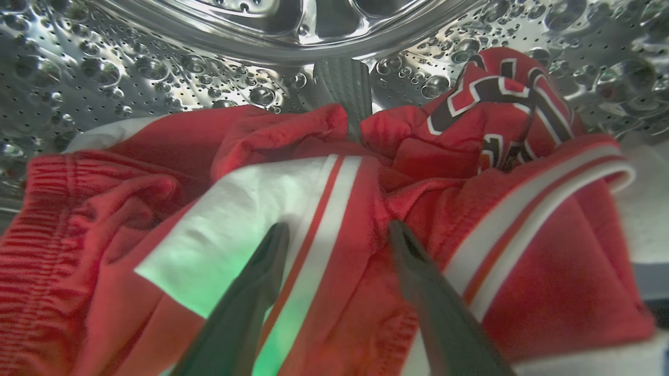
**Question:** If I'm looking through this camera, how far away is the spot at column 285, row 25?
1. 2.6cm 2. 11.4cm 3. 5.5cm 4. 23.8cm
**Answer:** 4. 23.8cm

